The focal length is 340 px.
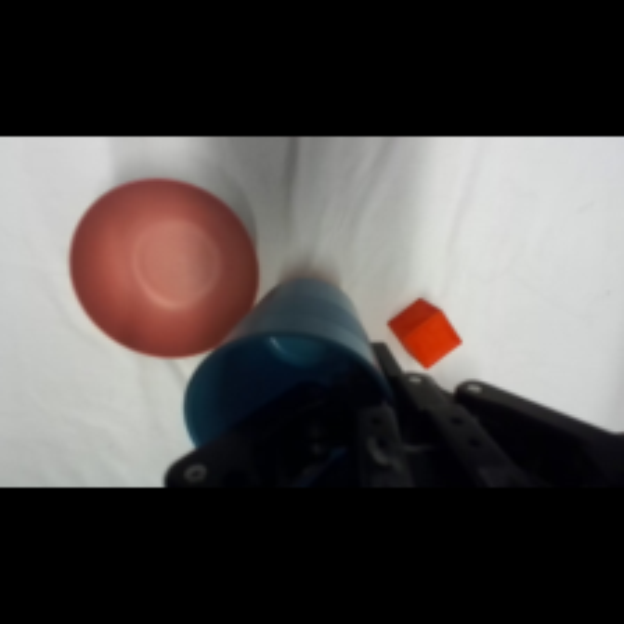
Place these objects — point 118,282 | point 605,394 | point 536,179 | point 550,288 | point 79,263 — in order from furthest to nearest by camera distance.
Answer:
point 605,394 → point 550,288 → point 536,179 → point 118,282 → point 79,263

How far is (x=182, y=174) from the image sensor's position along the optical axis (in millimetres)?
353

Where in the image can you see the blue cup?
(279, 366)

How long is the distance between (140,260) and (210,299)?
0.275ft

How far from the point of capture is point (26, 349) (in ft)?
1.25

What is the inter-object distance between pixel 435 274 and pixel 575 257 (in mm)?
205

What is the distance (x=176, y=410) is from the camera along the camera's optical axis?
0.43 meters

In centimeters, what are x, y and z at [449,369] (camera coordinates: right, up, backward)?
(19.6, -7.6, -48.3)

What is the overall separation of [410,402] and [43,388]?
1.502ft

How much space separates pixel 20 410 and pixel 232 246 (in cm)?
32.3

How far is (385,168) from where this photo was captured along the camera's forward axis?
1.264ft

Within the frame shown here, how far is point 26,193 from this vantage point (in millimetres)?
335

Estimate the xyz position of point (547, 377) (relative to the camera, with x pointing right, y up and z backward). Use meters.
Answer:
(0.359, -0.094, -0.517)

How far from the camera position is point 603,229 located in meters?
0.46

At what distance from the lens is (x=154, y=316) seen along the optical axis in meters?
0.38

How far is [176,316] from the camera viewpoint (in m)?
0.39

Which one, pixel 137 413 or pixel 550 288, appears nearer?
pixel 137 413

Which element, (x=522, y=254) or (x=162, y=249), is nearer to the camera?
(x=162, y=249)
